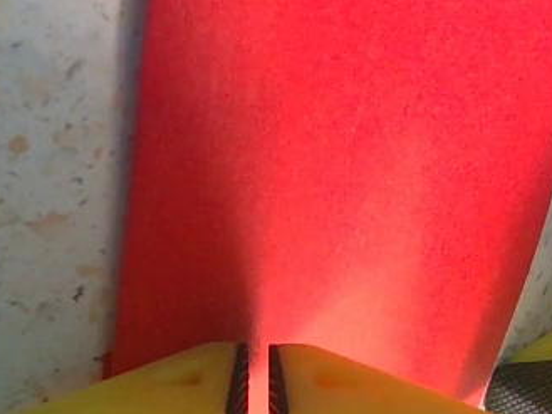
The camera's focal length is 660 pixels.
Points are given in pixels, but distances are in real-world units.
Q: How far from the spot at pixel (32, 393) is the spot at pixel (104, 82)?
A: 0.039 m
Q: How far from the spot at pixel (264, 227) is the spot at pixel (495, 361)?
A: 0.086 m
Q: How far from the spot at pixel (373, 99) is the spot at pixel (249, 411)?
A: 0.050 m
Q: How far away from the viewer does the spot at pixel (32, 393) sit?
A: 0.079 m
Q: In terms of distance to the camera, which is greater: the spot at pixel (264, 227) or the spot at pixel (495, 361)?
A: the spot at pixel (495, 361)
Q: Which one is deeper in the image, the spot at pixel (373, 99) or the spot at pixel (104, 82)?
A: the spot at pixel (373, 99)
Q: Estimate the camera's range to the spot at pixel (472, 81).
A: 0.101 m
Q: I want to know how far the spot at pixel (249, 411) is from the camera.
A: 0.102 m
